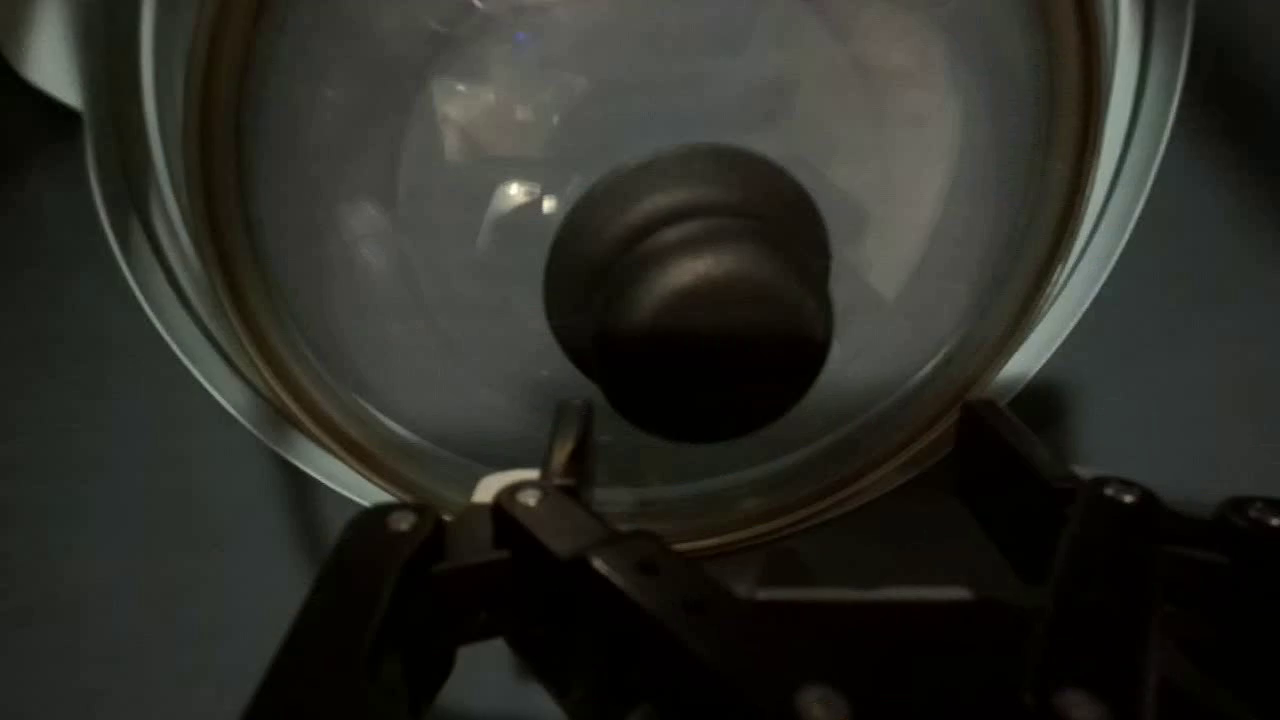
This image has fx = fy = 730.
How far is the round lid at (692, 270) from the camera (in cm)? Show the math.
Physical size ≈ 17.3 cm
Edge pixels: (222, 270), (1055, 270)
Size in the image = 1055 − 222 = 833 px
Depth = focal length × physical size / size in the image = 730 × 17.3 / 833 = 15.2 cm
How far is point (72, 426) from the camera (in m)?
0.164
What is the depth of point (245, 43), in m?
0.127
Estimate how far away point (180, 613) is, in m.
0.188
